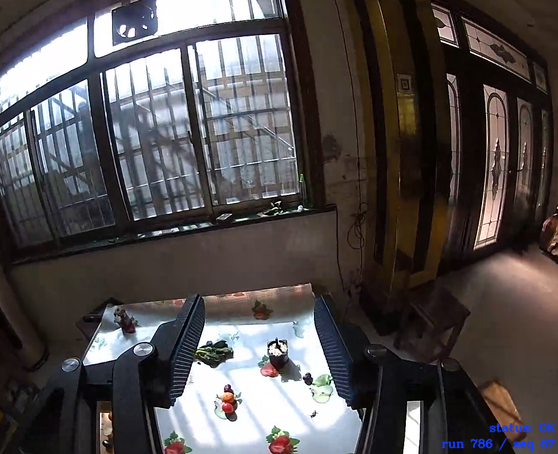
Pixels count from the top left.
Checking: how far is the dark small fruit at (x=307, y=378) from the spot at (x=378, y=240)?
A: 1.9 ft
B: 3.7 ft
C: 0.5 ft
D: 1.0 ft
B: 3.7 ft

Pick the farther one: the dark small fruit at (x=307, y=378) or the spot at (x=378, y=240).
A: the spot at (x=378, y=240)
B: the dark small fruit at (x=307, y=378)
A: the spot at (x=378, y=240)

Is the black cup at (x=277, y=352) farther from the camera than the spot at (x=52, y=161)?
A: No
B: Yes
A: No

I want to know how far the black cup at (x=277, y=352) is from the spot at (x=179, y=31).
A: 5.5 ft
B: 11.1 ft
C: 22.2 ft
A: 5.5 ft

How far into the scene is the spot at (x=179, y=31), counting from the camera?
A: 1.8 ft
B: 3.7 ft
B: 3.7 ft

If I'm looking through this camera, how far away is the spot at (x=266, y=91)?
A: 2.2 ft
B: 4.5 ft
B: 4.5 ft

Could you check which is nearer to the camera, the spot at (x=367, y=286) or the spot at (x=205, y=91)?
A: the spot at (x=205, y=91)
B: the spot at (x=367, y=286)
A: the spot at (x=205, y=91)

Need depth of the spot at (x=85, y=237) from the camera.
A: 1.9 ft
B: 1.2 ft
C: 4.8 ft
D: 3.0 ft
C: 4.8 ft

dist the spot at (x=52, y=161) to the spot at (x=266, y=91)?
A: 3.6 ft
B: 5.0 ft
B: 5.0 ft

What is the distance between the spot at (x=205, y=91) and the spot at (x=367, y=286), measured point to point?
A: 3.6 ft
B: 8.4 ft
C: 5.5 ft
C: 5.5 ft

